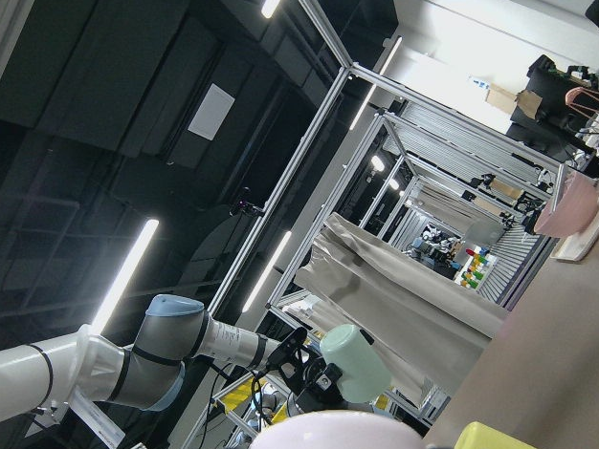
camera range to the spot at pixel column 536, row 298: 1.25 m
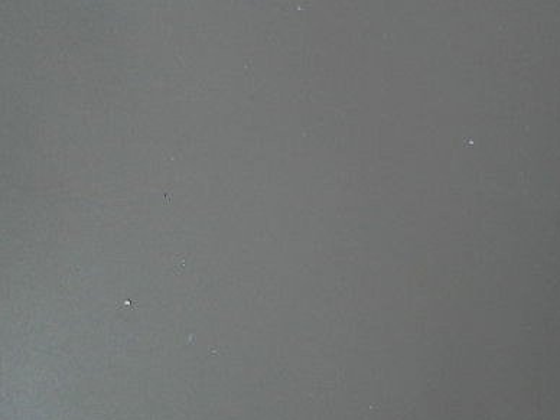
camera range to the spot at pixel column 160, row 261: 0.37 m
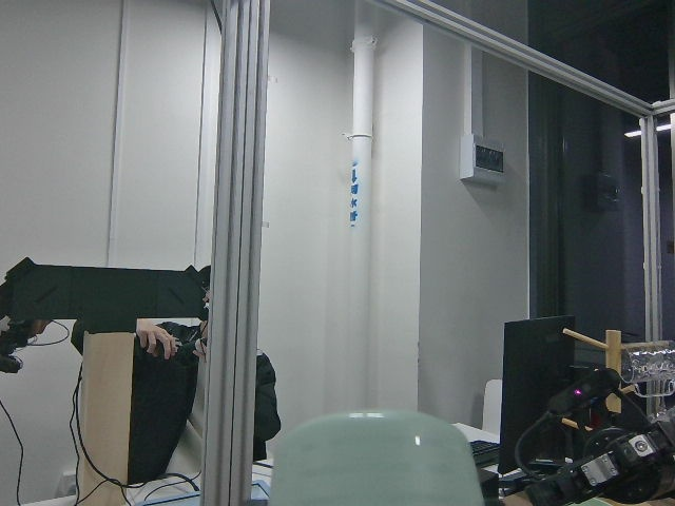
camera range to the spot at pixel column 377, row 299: 2.84 m
